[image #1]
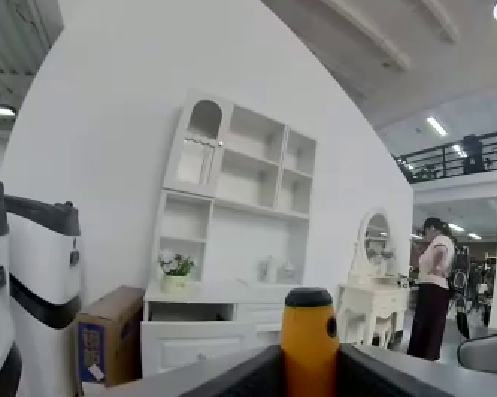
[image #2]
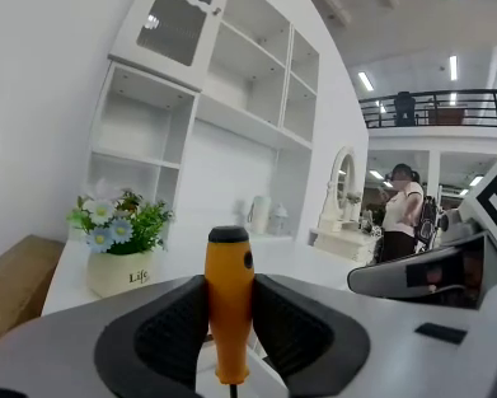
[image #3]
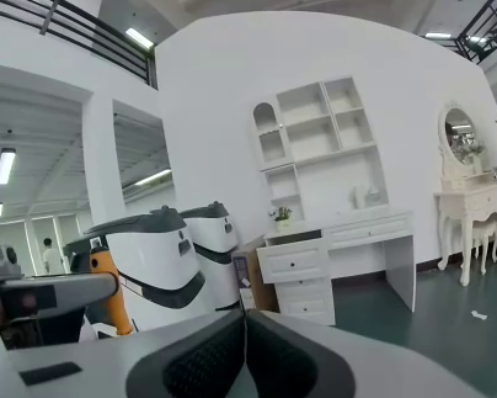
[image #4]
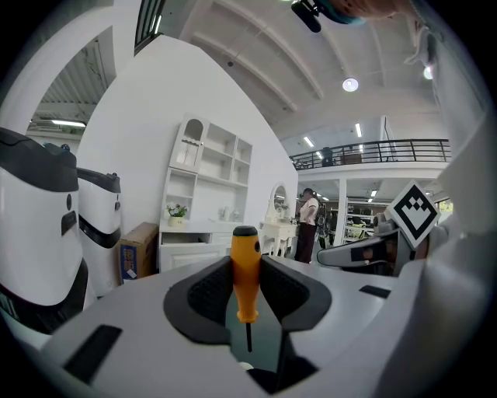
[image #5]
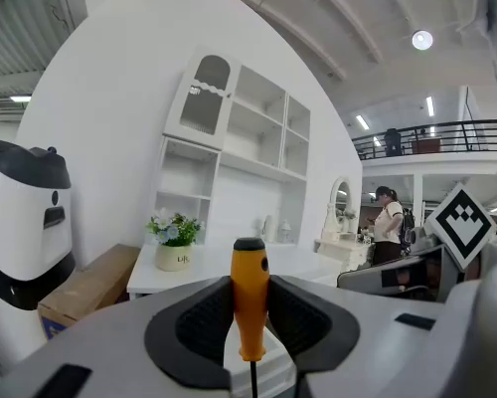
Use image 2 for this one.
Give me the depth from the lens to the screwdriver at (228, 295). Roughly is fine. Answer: about 0.1 meters
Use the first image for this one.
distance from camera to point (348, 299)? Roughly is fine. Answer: about 1.7 meters
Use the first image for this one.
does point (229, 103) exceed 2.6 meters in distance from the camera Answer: no
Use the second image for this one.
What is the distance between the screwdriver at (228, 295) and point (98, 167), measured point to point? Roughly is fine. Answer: about 0.7 meters
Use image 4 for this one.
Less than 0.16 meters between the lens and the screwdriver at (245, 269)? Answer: yes
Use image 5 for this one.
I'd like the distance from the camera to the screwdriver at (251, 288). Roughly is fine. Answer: about 0.1 meters
